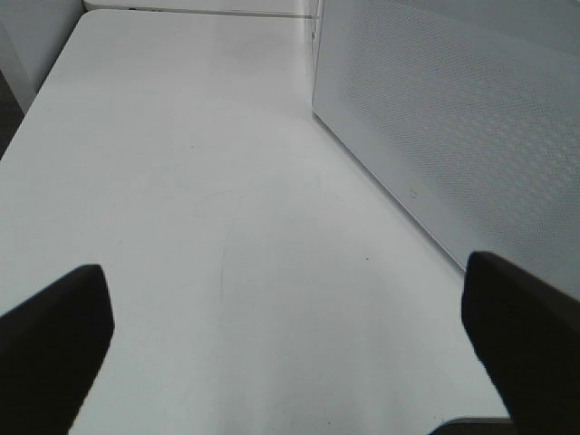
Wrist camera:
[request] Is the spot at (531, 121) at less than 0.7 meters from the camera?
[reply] yes
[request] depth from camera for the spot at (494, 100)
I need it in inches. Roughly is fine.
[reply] 12 inches
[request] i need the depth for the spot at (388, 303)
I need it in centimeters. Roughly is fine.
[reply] 39 centimeters
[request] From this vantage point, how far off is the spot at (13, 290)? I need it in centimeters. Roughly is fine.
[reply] 39 centimeters
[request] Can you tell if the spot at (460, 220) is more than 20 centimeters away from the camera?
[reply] yes
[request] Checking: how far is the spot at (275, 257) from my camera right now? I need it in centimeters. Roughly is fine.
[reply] 42 centimeters
